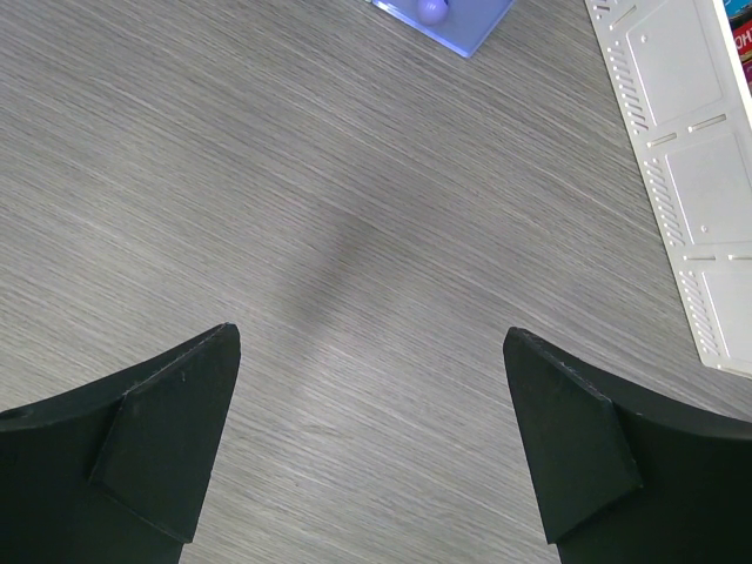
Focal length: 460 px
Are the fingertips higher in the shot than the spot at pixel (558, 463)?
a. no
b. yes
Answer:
b
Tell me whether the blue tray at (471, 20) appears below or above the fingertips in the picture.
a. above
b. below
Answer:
a
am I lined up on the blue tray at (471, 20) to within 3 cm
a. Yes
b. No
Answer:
b
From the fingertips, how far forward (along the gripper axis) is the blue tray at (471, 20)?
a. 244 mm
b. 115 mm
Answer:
a
